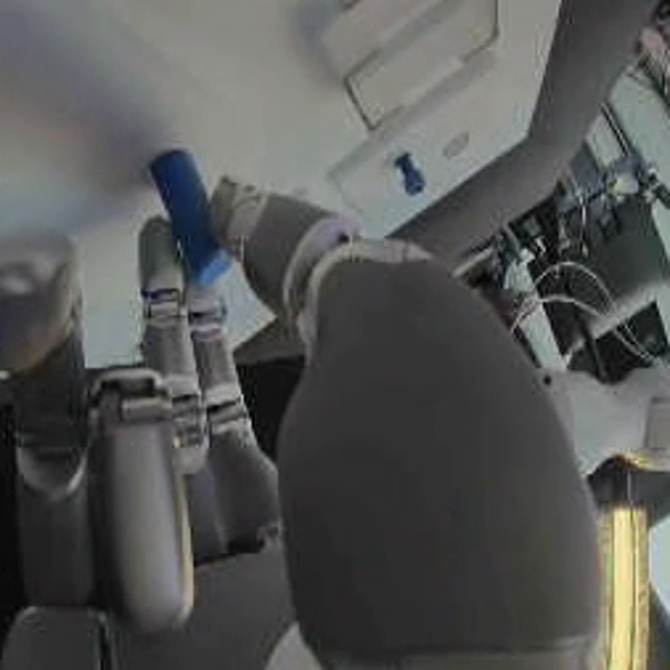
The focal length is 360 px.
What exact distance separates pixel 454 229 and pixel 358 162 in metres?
0.31

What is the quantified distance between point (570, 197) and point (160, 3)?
153.9 centimetres

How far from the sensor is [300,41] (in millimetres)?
110

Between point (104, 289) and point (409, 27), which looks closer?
point (409, 27)

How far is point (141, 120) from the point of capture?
10.0 cm

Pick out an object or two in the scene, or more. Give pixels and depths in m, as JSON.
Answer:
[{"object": "small blue peg", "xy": [184, 213], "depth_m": 0.106}]

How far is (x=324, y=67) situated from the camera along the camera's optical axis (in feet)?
0.41

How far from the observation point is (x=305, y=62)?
12.0 centimetres

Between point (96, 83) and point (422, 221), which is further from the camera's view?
point (422, 221)

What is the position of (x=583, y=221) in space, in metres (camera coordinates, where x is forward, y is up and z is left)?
(1.268, 0.373, -1.041)

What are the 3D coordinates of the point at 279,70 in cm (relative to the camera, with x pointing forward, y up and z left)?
(11.7, 7.9, 1.9)

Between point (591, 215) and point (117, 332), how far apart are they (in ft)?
5.53

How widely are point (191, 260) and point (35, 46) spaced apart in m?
0.07

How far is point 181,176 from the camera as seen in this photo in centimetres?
10.9

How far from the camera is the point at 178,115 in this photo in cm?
10.8

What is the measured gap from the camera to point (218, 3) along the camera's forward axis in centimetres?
8.3

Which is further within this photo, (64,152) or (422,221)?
(422,221)

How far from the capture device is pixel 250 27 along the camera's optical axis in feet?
0.31
